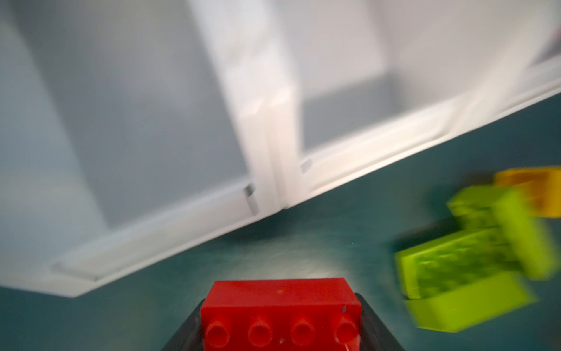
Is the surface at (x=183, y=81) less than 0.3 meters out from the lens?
yes
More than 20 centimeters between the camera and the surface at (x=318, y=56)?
no
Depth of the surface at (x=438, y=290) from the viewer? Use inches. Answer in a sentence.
The surface at (x=438, y=290) lies at roughly 5.6 inches from the camera.
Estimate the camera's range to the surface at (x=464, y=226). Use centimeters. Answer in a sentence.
The surface at (x=464, y=226) appears at a camera distance of 15.4 centimeters.
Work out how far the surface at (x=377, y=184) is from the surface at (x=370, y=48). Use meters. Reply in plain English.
Straight-line distance, the surface at (x=377, y=184) to the surface at (x=370, y=48): 0.089 meters.
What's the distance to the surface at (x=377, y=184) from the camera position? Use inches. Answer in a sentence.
The surface at (x=377, y=184) has a depth from the camera of 5.8 inches.
